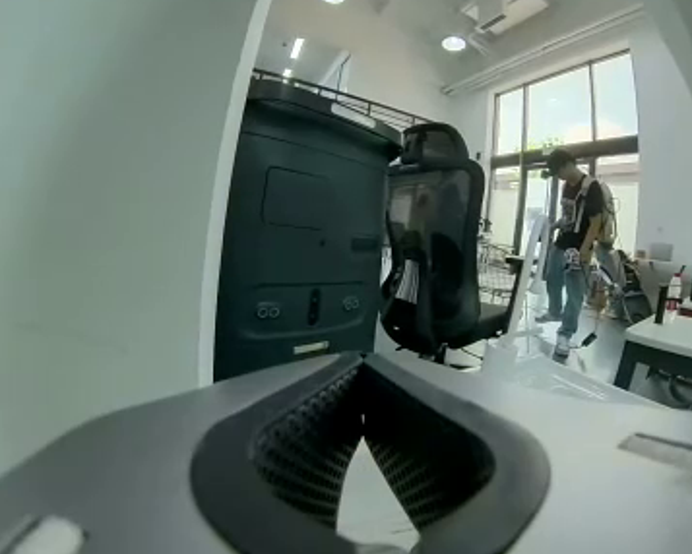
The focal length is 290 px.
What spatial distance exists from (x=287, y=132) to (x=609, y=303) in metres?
4.28

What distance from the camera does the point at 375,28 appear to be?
4762 mm

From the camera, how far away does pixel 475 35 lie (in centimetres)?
458.6

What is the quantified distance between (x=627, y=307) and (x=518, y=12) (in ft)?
17.79

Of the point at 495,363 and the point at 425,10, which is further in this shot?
the point at 425,10

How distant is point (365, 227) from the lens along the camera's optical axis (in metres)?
0.74

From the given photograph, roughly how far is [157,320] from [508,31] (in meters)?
7.31

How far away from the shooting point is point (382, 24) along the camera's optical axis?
4.76 meters

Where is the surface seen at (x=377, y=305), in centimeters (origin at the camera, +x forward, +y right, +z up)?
(86.6, 9.0, -8.4)

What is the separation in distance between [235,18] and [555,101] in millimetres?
6633

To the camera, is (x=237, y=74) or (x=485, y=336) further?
(x=485, y=336)

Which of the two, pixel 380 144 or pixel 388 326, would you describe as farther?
pixel 388 326

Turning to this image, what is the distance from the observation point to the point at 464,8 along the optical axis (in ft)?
12.35

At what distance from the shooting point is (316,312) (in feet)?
2.33

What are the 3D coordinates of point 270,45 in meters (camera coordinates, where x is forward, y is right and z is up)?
(4.562, -1.598, 4.496)

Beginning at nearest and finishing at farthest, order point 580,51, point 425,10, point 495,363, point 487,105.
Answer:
point 495,363, point 580,51, point 425,10, point 487,105

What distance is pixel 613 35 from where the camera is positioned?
264.7 cm

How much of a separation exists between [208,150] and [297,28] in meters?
6.45

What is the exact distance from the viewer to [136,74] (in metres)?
0.12

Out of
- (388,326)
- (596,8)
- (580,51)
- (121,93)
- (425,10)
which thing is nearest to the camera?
(121,93)

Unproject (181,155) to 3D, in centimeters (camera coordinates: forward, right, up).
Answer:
(14.4, -9.4, 6.4)

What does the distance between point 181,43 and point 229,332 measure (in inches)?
22.02

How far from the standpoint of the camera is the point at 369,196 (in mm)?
732
